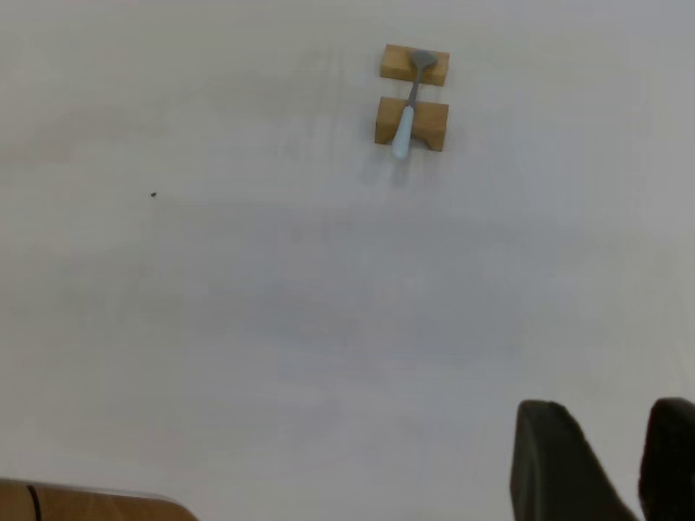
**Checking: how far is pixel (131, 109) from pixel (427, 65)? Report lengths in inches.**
About 10.7 inches.

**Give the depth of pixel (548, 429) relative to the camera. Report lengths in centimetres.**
About 11.0 centimetres.

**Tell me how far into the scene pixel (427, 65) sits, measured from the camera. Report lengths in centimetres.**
About 61.3 centimetres.

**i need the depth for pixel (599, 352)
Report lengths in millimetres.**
About 493 millimetres.

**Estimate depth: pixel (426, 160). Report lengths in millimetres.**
About 577 millimetres.

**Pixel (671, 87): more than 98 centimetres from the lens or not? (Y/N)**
N.

